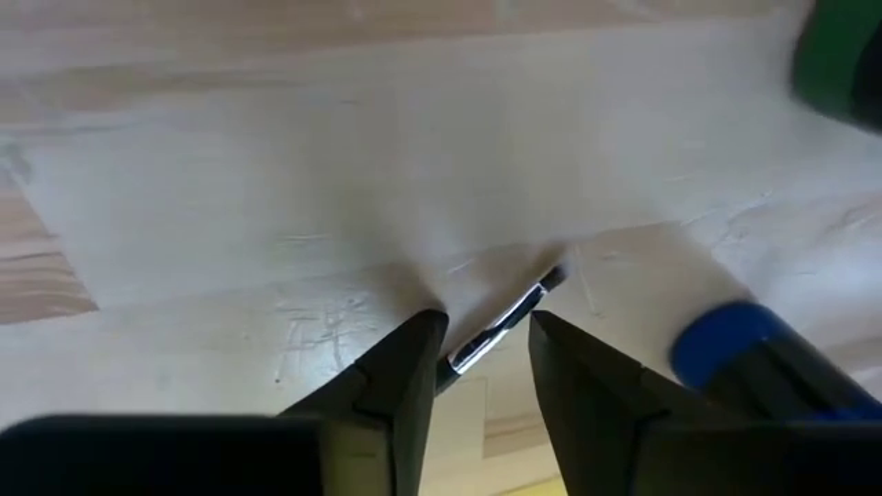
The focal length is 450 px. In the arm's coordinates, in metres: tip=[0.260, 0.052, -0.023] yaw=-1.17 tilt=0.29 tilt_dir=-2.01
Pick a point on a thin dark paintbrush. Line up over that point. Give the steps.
Thin dark paintbrush: pixel (506, 327)
Spot straight below the gripper: (485, 327)
Gap right in the image ≈ 0.005 m
Gap up in the image ≈ 0.001 m
Image right, in the arm's axes = (cos(yaw), sin(yaw)) = (cos(-1.17), sin(-1.17)) = (0.390, -0.921)
Image up, in the arm's axes = (-sin(yaw), cos(yaw)) = (0.921, 0.390)
Move = gap right × image right + gap up × image up = 0.005 × (0.390, -0.921) + 0.001 × (0.921, 0.390) = (0.003, -0.004) m
New position = tip + move = (0.260, 0.052) + (0.003, -0.004) = (0.263, 0.048) m
Length of the move = √(0.003² + (-0.004)²) = 0.005 m
Lined up to begin with (within 0.02 m)? 0.005 < 0.02, so yes
